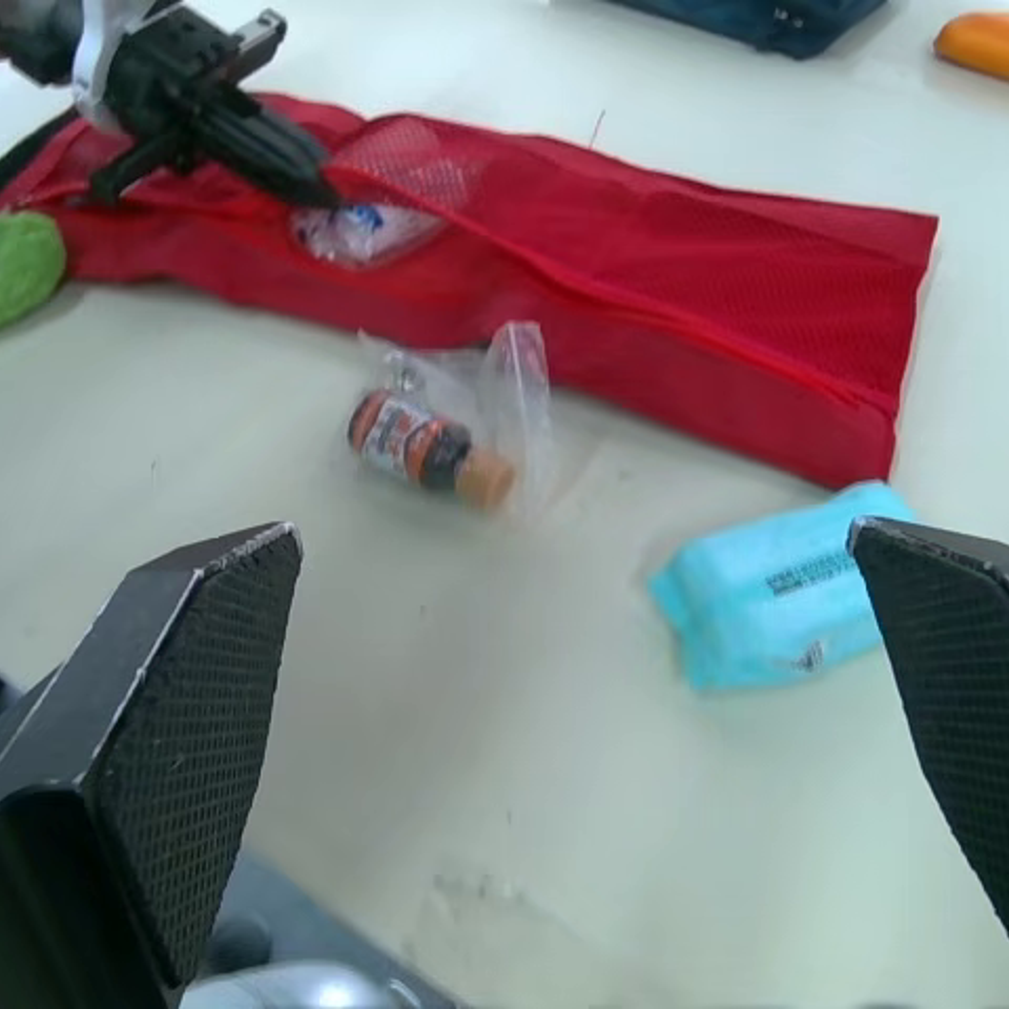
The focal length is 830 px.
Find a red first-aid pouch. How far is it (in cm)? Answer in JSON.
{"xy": [747, 320], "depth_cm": 34.6}
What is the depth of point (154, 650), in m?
0.066
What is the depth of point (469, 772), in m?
0.233
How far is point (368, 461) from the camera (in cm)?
30.7
